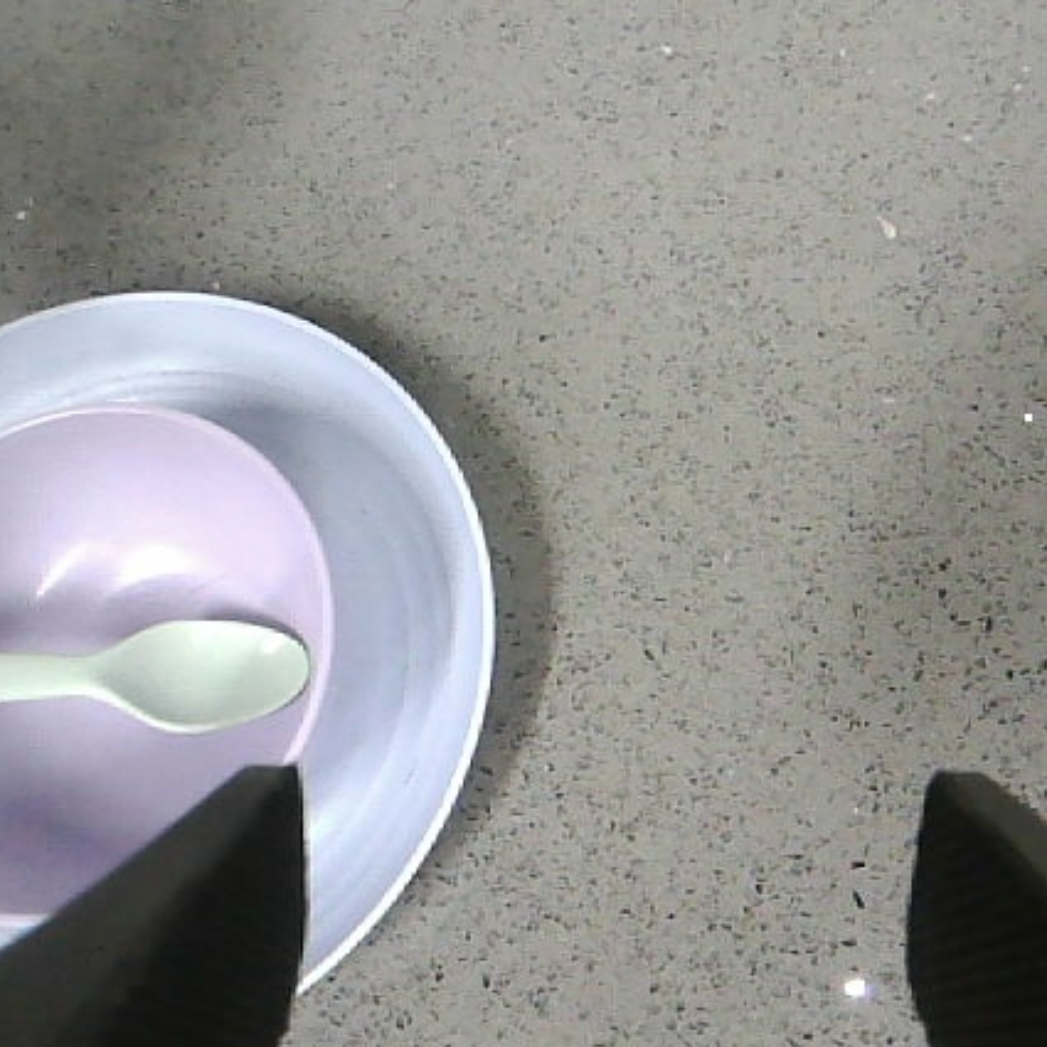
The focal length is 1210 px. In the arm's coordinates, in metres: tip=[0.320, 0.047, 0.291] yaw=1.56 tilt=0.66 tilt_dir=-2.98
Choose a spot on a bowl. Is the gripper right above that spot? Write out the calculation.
Bowl: at (242, 368)
Where the gripper would land: (705, 886)
Error right in the picture ≈ -0.146 m
Error up in the picture ≈ 0.157 m
Picture right, in the arm's axes = (cos(yaw), sin(yaw)) = (cos(1.56), sin(1.56)) = (0.011, 1.000)
Picture up, in the arm's axes = (-sin(yaw), cos(yaw)) = (-1.000, 0.011)
Move = error right * picture right + error up * picture up = -0.146 * (0.011, 1.000) + 0.157 * (-1.000, 0.011) = (-0.159, -0.144) m
New position = tip + move = (0.320, 0.047) + (-0.159, -0.144) = (0.161, -0.097) m
Distance to move = sqrt((-0.159)^2 + (-0.144)^2) = 0.215 m
Lined up (within 0.02 m)? 0.215 >= 0.02, so no
